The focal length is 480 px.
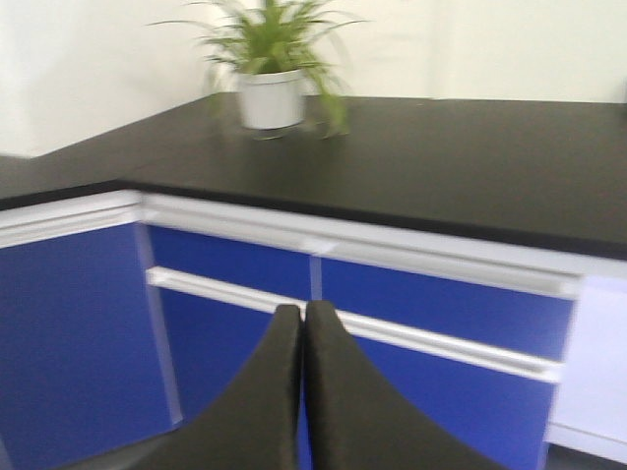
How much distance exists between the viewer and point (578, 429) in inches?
47.69

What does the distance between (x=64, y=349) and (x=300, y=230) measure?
60.1 centimetres

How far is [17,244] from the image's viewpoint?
88.4 centimetres

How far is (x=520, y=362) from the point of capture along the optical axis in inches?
28.44

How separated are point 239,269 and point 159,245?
17.7 centimetres

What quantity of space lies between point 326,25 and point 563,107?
25.45 inches

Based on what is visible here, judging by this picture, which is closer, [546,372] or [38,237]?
[546,372]

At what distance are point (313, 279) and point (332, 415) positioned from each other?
0.730 meters

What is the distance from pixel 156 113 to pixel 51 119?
1.027 feet

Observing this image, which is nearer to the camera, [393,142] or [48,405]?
[393,142]

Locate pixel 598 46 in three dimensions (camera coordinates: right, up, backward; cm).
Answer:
(65.8, 43.6, -112.9)

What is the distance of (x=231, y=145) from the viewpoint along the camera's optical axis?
39.84 inches

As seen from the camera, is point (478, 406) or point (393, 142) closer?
point (478, 406)

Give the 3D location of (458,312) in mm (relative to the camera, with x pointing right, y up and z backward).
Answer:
(209, -111, -719)

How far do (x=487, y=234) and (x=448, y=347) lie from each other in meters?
0.204

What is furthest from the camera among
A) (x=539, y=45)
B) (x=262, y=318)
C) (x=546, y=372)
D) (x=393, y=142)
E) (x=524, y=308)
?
(x=539, y=45)

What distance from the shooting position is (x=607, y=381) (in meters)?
0.837

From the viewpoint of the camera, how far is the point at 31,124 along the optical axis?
106.6 cm

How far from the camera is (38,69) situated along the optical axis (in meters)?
1.062

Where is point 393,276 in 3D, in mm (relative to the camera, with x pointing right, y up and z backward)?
(118, -62, -732)

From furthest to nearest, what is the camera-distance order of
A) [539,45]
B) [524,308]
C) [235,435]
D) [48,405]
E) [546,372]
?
[539,45]
[48,405]
[546,372]
[524,308]
[235,435]

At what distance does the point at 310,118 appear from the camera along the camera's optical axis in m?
1.159

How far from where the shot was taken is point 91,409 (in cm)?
110.0
